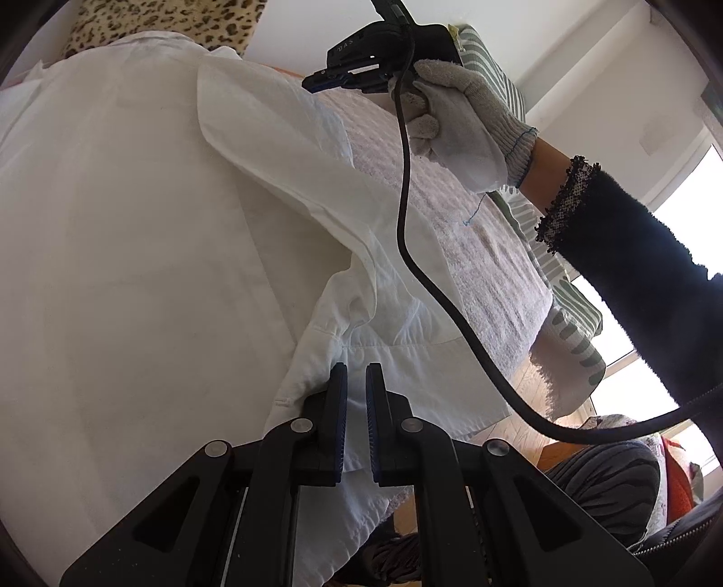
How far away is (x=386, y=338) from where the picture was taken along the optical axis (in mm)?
153

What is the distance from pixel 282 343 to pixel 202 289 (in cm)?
4.2

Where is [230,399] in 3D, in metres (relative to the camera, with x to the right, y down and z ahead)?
(-0.046, 0.036, 0.089)

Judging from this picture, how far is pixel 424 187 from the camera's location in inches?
13.17

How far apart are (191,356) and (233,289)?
3.7 cm

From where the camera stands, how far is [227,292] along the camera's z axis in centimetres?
11.3

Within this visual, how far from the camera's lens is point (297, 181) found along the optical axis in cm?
16.5

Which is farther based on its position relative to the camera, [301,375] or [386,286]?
[386,286]

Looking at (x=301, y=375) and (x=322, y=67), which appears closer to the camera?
(x=301, y=375)

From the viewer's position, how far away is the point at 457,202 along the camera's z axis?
383 millimetres

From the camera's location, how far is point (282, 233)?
15.3cm

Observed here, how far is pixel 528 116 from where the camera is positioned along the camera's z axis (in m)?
0.923

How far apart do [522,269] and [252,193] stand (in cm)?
42.4

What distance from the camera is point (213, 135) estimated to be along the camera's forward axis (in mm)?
151

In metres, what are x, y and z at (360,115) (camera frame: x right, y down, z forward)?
(0.005, -0.308, 0.394)

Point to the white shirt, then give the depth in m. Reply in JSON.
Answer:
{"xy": [149, 253], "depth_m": 0.095}

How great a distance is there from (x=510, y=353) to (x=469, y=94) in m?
0.226
